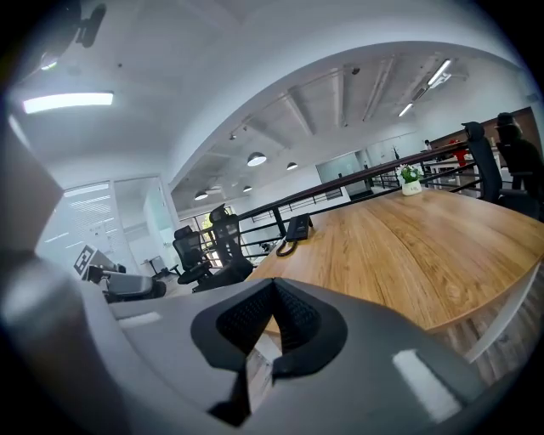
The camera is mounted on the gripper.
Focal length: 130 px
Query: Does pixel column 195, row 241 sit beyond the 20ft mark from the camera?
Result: No.
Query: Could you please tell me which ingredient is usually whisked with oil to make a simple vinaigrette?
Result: Vinegar
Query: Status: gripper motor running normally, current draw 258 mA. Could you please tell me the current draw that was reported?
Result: 258 mA
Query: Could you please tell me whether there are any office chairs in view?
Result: Yes, there are.
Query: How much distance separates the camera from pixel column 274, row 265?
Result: 1.6ft.
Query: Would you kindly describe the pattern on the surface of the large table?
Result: It has a light brown wood grain pattern.
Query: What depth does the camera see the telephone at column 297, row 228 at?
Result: 2.2ft.
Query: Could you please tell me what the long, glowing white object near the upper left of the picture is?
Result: A ceiling light
